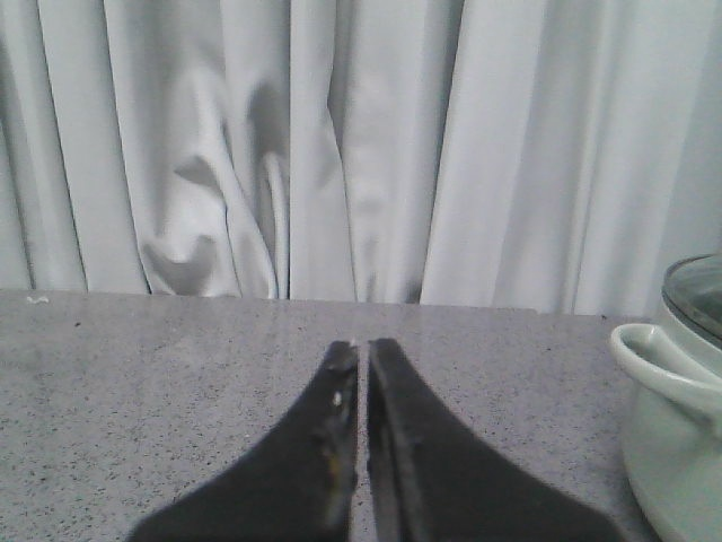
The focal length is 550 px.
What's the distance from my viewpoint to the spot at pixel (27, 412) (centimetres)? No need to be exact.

41

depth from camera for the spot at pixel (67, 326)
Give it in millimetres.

547

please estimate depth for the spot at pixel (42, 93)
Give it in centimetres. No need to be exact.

57

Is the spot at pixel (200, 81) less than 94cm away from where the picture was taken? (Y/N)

Y.

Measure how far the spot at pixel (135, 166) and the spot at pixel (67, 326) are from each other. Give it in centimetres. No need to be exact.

17

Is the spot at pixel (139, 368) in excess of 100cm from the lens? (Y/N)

N.

